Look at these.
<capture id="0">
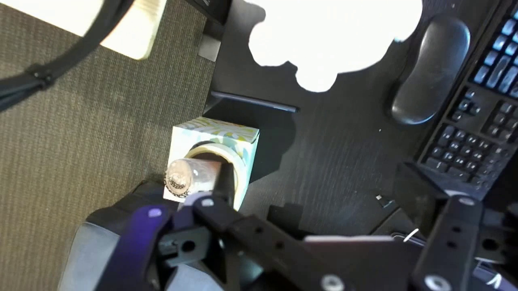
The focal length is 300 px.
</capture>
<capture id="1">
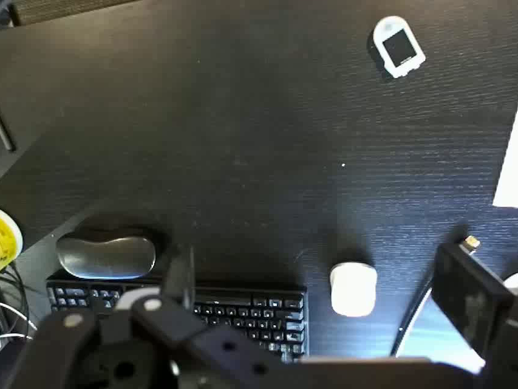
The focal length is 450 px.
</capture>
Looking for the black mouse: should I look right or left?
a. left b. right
a
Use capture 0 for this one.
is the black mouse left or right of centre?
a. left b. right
b
